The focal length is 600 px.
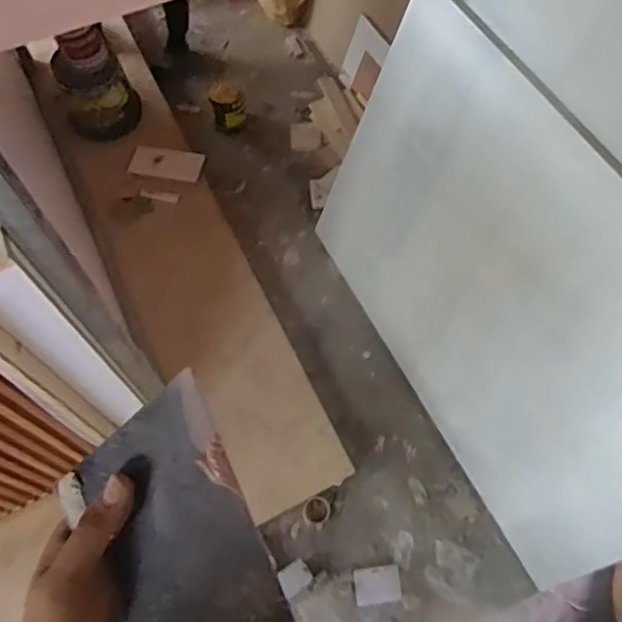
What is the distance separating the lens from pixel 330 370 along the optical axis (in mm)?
2364

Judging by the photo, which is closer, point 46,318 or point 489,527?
point 46,318

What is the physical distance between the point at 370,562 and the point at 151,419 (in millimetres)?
1947

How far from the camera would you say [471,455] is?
2116 mm

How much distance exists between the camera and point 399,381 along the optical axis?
2.25 meters

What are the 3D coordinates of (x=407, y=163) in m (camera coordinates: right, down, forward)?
(0.334, -0.505, 1.995)

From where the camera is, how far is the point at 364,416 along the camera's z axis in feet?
7.44

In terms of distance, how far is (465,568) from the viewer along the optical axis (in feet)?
6.72

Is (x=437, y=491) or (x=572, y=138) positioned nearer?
(x=572, y=138)

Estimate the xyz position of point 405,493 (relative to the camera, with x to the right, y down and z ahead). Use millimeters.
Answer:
(345, 650, 2168)

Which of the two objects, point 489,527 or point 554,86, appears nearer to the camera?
point 554,86

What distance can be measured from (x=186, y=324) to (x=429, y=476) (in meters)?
1.07

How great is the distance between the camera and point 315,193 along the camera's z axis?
265.0cm

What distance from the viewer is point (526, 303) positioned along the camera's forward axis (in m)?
1.82

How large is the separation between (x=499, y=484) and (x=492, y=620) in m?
0.42

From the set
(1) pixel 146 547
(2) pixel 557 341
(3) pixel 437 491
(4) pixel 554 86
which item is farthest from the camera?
(3) pixel 437 491

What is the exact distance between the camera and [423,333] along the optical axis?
2.17m

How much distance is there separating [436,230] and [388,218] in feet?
0.63

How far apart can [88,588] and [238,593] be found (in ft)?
0.26

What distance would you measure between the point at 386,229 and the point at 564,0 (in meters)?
0.96

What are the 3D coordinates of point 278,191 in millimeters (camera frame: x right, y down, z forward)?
(-140, -546, 2701)

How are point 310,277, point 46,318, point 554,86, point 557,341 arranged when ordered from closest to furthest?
point 46,318 → point 554,86 → point 557,341 → point 310,277

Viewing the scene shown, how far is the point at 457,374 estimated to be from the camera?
2.09 meters
